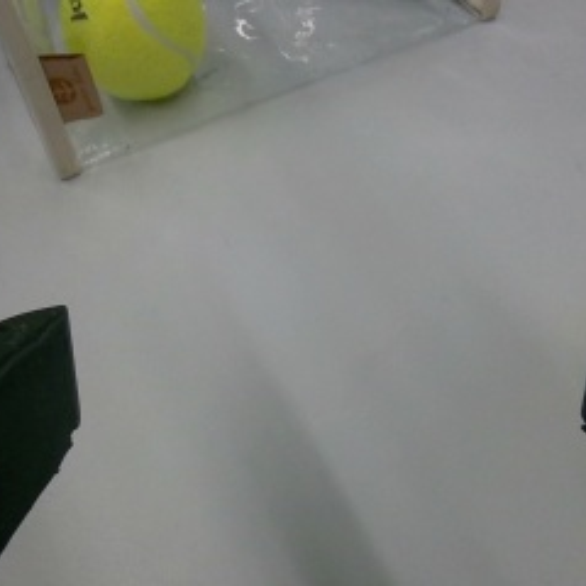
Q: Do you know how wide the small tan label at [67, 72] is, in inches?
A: Probably around 0.7 inches.
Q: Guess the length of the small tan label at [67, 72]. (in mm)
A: It's about 29 millimeters long.
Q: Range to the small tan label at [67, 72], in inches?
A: Roughly 8.3 inches.
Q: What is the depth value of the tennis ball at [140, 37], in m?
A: It's about 0.231 meters away.
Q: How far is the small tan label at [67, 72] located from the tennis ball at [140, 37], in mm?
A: Estimated: 38 millimeters.
